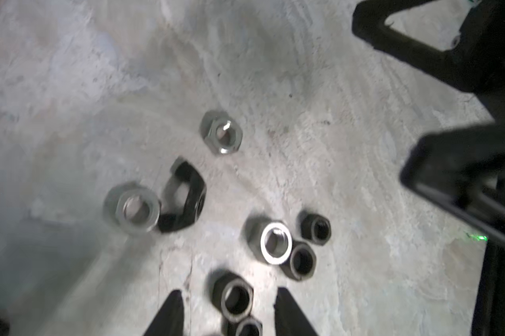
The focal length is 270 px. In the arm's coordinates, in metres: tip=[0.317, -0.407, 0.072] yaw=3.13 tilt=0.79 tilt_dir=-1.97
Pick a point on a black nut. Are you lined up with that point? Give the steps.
Black nut: at (235, 298)
Spot straight below the gripper: (188, 271)
Offset right in the image ≈ 0.027 m
Offset up in the image ≈ -0.015 m
Image right, in the arm's axes = (cos(yaw), sin(yaw)) = (cos(3.13), sin(3.13)) = (-1.000, 0.012)
Image up, in the arm's axes = (-sin(yaw), cos(yaw)) = (-0.012, -1.000)
Move = offset right * image right + offset up * image up = 0.027 * (-1.000, 0.012) + (-0.015) * (-0.012, -1.000) = (-0.027, 0.015) m
Goal = tip + move = (0.317, -0.407) + (-0.027, 0.015) = (0.290, -0.392) m
Distance to move = sqrt((-0.027)^2 + 0.015^2) = 0.031 m
Lined up (within 0.02 m)? 0.031 >= 0.02, so no
